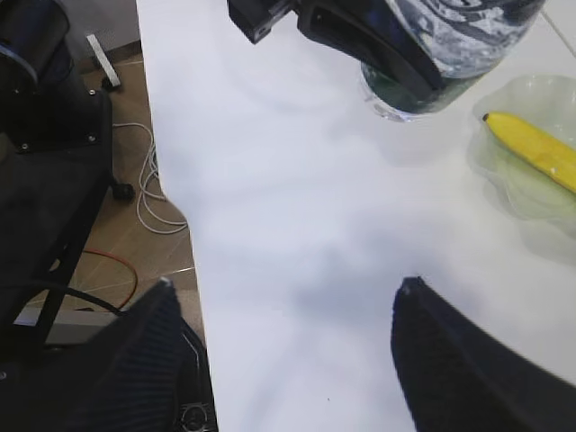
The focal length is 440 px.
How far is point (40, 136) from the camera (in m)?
0.513
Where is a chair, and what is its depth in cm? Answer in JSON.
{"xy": [45, 180], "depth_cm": 51.0}
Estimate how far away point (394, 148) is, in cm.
55.6
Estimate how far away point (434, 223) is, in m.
0.506
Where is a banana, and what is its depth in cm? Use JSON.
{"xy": [531, 148], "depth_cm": 51.8}
